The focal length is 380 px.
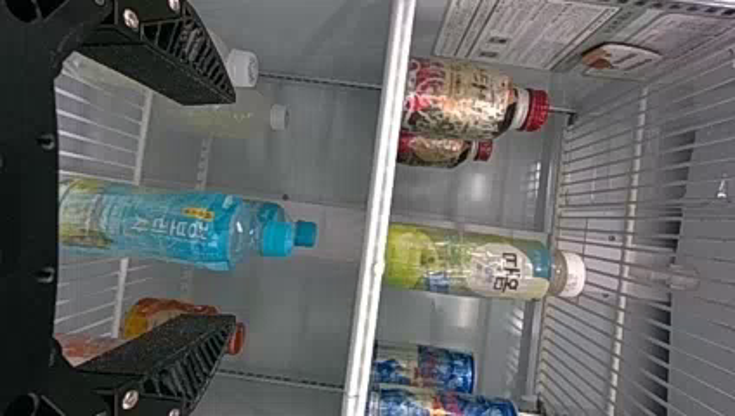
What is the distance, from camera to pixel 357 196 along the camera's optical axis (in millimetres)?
611

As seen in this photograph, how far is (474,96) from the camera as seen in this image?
30.9 centimetres

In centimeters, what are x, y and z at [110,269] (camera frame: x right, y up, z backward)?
(-28.5, -6.9, -40.5)

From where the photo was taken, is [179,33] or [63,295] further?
[63,295]

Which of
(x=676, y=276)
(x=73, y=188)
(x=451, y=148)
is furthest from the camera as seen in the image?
(x=676, y=276)

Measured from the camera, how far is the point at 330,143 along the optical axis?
2.005ft

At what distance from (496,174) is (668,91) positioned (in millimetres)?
243

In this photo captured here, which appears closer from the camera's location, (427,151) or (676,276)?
(427,151)

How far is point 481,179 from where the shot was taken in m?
0.614

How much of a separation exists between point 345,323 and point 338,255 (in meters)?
0.112

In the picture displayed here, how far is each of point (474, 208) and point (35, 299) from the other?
1.924 feet

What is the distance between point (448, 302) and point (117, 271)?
458 millimetres

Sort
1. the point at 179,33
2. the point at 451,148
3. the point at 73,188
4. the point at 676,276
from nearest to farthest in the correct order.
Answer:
the point at 179,33 → the point at 73,188 → the point at 451,148 → the point at 676,276

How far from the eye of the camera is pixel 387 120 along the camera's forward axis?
0.262m

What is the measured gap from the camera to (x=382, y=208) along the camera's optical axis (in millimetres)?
261

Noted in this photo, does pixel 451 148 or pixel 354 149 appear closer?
pixel 451 148

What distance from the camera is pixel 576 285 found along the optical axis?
318 millimetres

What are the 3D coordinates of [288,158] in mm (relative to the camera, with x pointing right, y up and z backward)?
(-138, 78, -613)

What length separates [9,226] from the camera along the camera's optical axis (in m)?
0.070

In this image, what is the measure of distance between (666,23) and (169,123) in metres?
0.517

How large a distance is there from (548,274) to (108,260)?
440mm

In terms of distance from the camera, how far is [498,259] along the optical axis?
31.1 centimetres

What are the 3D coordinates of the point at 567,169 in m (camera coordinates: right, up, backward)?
(0.303, 0.058, -0.585)
